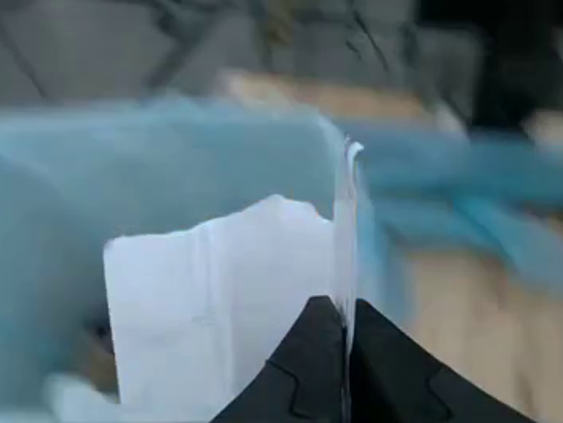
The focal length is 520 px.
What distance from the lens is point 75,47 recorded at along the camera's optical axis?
260.0cm

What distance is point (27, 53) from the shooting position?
2599 millimetres

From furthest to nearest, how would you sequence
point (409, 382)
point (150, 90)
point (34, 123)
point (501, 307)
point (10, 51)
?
point (10, 51) > point (150, 90) > point (501, 307) > point (34, 123) > point (409, 382)

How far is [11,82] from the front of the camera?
244.4cm

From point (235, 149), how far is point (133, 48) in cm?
246.8

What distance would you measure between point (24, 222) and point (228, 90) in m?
0.526

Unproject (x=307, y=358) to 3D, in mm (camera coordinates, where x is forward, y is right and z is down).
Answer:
(76, 4, 22)

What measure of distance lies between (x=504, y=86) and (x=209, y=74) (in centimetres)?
196.0

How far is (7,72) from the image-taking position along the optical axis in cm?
250.0

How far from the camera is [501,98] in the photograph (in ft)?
1.753

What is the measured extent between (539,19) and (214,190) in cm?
37.5

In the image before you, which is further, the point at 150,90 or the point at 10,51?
the point at 10,51

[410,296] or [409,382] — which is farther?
[410,296]

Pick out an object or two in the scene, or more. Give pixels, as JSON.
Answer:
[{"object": "white scrap", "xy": [222, 312]}]

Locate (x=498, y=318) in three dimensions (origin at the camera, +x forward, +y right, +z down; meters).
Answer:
(0.504, 0.217, 0.107)

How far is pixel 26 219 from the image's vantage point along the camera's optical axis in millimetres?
302

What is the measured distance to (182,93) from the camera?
2270 millimetres

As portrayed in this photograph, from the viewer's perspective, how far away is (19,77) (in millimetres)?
2461
